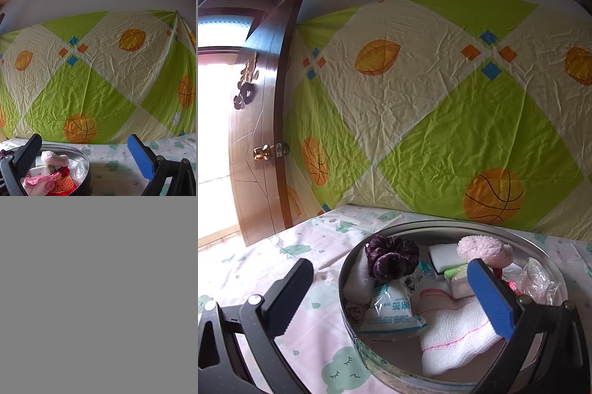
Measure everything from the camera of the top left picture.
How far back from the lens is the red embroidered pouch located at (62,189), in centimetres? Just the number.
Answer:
14
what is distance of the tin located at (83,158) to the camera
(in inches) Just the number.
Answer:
10
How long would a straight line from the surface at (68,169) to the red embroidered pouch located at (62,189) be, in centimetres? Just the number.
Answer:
9
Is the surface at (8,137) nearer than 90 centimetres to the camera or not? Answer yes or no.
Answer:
Yes
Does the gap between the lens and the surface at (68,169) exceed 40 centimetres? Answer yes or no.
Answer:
No
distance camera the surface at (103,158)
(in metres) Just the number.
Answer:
0.33
